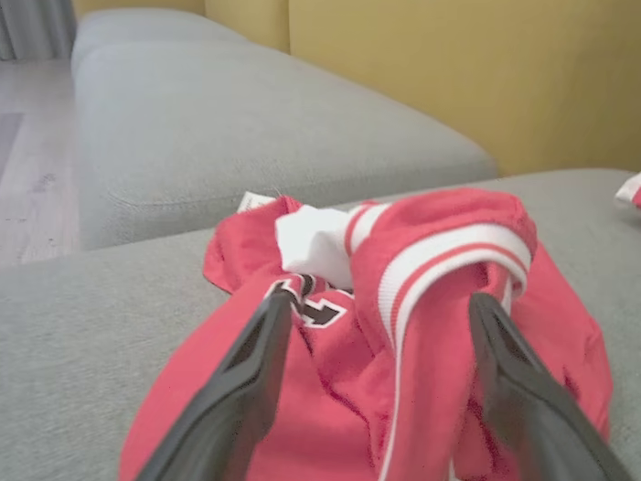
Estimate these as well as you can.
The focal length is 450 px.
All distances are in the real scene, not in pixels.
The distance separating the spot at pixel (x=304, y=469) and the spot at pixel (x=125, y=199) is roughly 17 in.
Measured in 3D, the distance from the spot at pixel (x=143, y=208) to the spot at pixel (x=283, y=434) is 16 in.
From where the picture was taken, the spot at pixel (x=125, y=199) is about 20 in away.
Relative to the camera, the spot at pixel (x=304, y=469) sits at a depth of 5 in.
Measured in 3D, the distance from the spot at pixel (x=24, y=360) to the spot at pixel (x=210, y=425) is 8 in.
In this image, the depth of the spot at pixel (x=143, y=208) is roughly 19 in.
